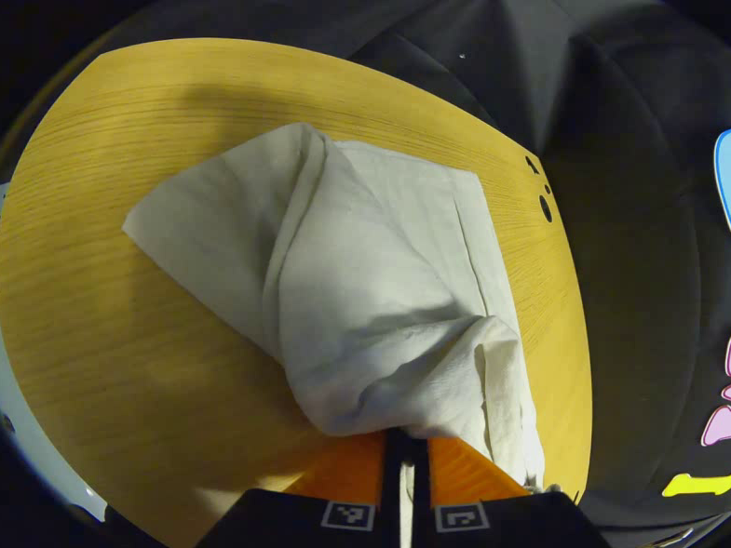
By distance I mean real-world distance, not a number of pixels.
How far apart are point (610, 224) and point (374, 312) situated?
57.6 centimetres

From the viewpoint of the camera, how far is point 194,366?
9.5 cm

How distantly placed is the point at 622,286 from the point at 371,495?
0.64m

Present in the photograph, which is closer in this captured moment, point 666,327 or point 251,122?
point 251,122

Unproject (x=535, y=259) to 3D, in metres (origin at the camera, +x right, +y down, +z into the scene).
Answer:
(0.222, -0.026, 0.346)

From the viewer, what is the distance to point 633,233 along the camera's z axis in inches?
15.38

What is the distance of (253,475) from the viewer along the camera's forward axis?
92 mm

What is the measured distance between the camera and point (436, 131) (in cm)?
23.6

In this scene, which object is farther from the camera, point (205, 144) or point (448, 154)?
point (448, 154)

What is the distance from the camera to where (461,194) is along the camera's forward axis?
0.744 feet

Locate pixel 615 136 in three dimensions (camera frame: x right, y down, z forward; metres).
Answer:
(0.443, -0.311, 0.351)

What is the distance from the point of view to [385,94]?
19.8cm

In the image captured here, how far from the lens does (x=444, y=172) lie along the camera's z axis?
8.62 inches

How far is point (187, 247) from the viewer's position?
4.03 inches

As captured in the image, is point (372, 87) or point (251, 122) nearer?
point (251, 122)

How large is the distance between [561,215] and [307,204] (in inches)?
23.99

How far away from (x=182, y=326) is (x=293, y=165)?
91 mm
